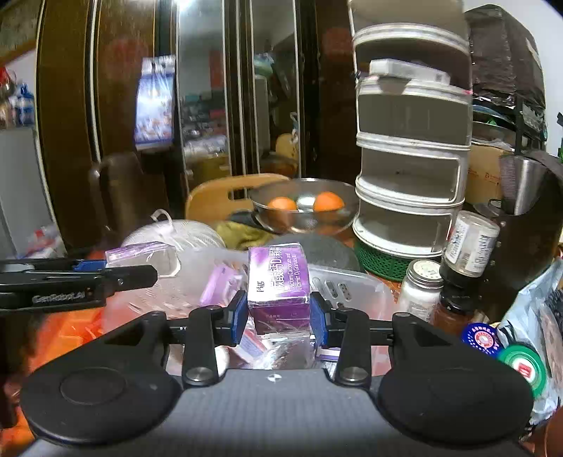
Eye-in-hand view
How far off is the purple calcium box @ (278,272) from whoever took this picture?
Somewhere near 14.2 centimeters.
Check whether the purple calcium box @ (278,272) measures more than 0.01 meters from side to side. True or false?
true
